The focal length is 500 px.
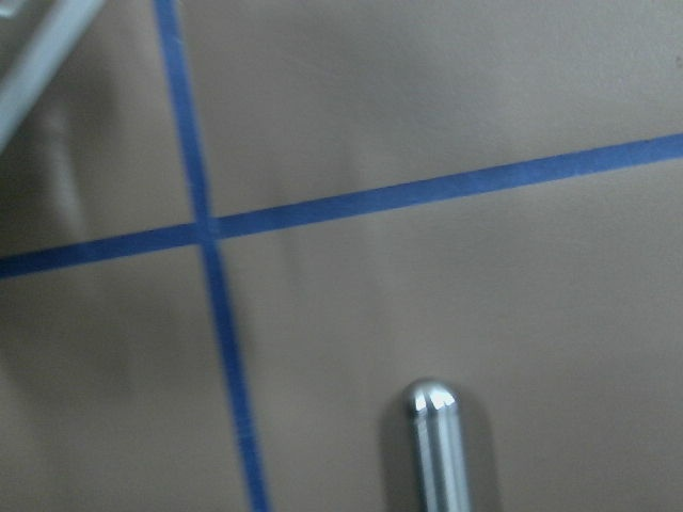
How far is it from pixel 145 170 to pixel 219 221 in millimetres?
41

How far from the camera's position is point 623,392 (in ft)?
0.67

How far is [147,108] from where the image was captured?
8.79 inches

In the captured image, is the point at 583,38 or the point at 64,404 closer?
the point at 583,38

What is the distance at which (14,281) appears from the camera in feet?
0.77

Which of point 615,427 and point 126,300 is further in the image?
point 126,300

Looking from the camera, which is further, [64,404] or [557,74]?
[64,404]

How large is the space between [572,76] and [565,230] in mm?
63

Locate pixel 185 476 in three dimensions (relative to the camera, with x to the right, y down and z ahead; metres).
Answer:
(-0.072, 0.100, 0.228)

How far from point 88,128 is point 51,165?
25 mm

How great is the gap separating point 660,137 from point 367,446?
0.18 meters

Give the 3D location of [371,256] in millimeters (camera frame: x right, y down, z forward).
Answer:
(13, -1, 215)

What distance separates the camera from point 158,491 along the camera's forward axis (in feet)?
0.75

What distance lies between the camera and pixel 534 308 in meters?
0.21

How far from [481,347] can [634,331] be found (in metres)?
0.06

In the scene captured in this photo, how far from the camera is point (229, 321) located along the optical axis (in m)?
0.22

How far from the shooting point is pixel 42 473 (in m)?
0.24

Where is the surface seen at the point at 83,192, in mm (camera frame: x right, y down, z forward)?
(-119, -31, 229)

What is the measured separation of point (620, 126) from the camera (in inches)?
7.92

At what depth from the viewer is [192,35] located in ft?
0.72
